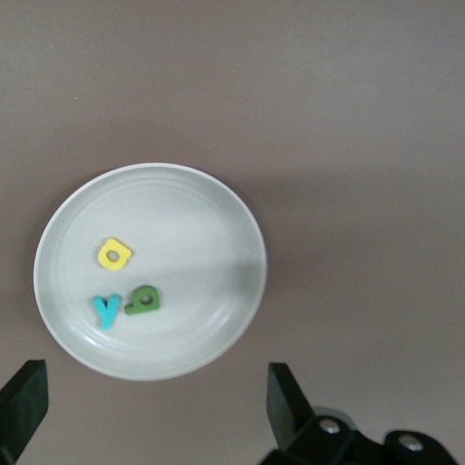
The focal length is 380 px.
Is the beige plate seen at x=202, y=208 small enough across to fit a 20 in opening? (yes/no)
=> yes
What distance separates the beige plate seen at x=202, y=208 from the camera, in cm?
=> 32.5 cm
